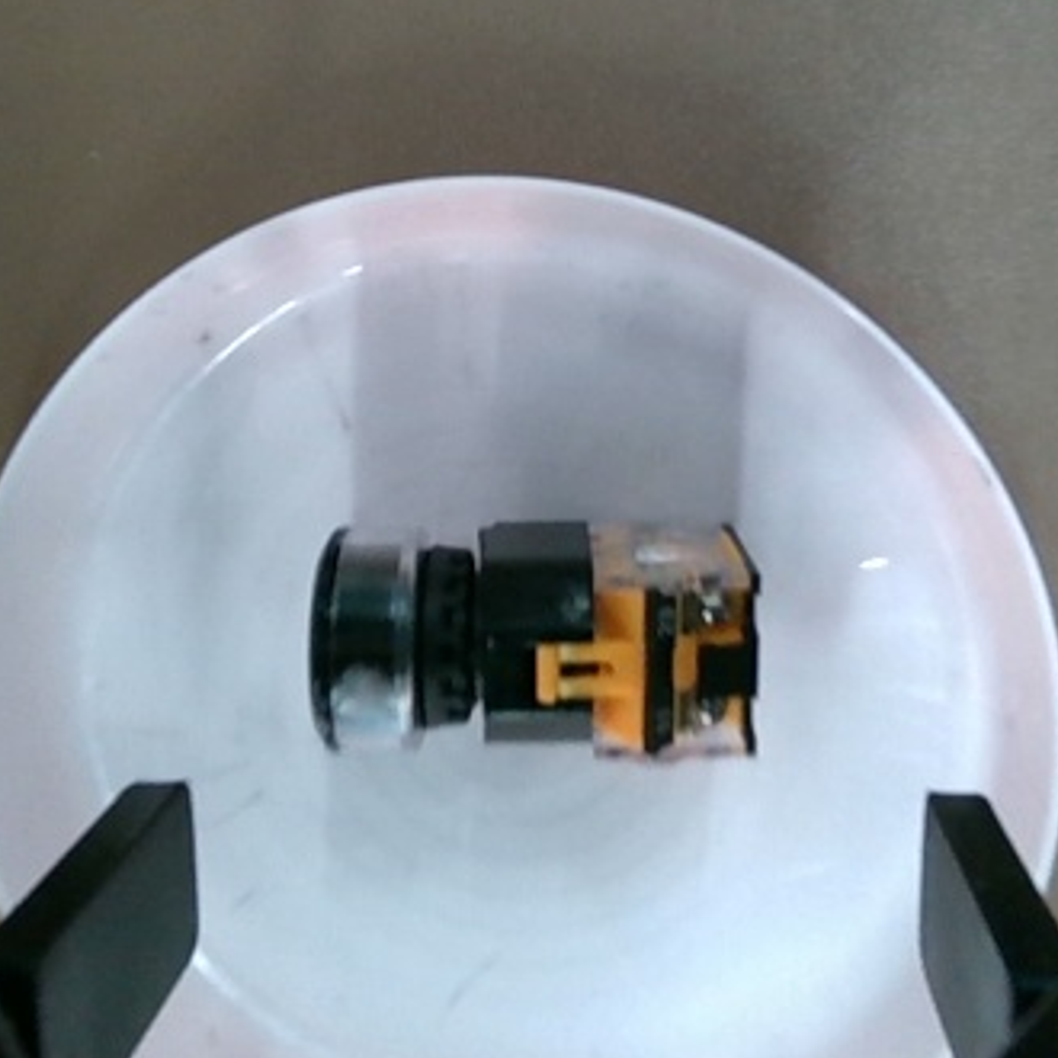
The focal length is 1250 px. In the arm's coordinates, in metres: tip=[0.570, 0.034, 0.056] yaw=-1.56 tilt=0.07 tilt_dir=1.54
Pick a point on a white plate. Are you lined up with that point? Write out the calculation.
White plate: pixel (511, 940)
Going straight down, the gripper lands at: (591, 746)
Gap right in the image ≈ -0.019 m
Gap up in the image ≈ -0.051 m
Image right, in the arm's axes = (cos(yaw), sin(yaw)) = (cos(-1.56), sin(-1.56)) = (0.011, -1.000)
Image up, in the arm's axes = (-sin(yaw), cos(yaw)) = (1.000, 0.011)
Move = gap right · image right + gap up · image up = -0.019 · (0.011, -1.000) + (-0.051) · (1.000, 0.011) = (-0.051, 0.018) m
Goal = tip + move = (0.570, 0.034) + (-0.051, 0.018) = (0.519, 0.052) m
Distance to move = √((-0.051)² + 0.018²) = 0.054 m
Lined up (within 0.02 m)? 0.054 ≥ 0.02, so no
